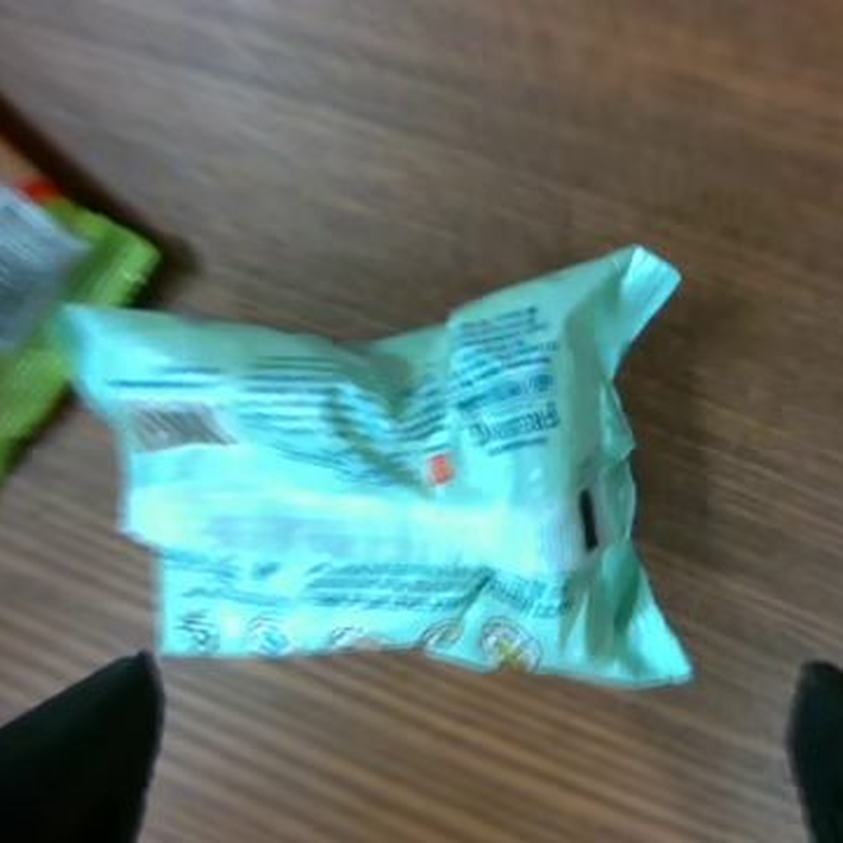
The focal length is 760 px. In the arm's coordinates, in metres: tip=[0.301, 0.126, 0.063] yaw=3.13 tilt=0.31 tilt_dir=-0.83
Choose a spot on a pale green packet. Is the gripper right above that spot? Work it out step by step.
Pale green packet: pixel (380, 483)
Going straight down, the gripper lands at: (517, 592)
Gap right in the picture: about -0.023 m
Gap up in the picture: about 0.017 m
Picture right, in the arm's axes = (cos(yaw), sin(yaw)) = (cos(3.13), sin(3.13)) = (-1.000, 0.012)
Picture up, in the arm's axes = (-sin(yaw), cos(yaw)) = (-0.012, -1.000)
Move = gap right * picture right + gap up * picture up = -0.023 * (-1.000, 0.012) + 0.017 * (-0.012, -1.000) = (0.023, -0.017) m
New position = tip + move = (0.301, 0.126) + (0.023, -0.017) = (0.324, 0.109) m
Length of the move = sqrt(0.023^2 + (-0.017)^2) = 0.029 m
Lined up (within 0.02 m)? 0.029 >= 0.02, so no
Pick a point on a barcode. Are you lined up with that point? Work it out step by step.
Barcode: pixel (183, 425)
Going straight down, the gripper lands at: (517, 592)
Gap right in the picture: about -0.061 m
Gap up in the picture: about 0.025 m
Picture right, in the arm's axes = (cos(yaw), sin(yaw)) = (cos(3.13), sin(3.13)) = (-1.000, 0.012)
Picture up, in the arm's axes = (-sin(yaw), cos(yaw)) = (-0.012, -1.000)
Move = gap right * picture right + gap up * picture up = -0.061 * (-1.000, 0.012) + 0.025 * (-0.012, -1.000) = (0.061, -0.026) m
New position = tip + move = (0.301, 0.126) + (0.061, -0.026) = (0.362, 0.100) m
Length of the move = sqrt(0.061^2 + (-0.026)^2) = 0.066 m
Lined up (within 0.02 m)? 0.066 >= 0.02, so no
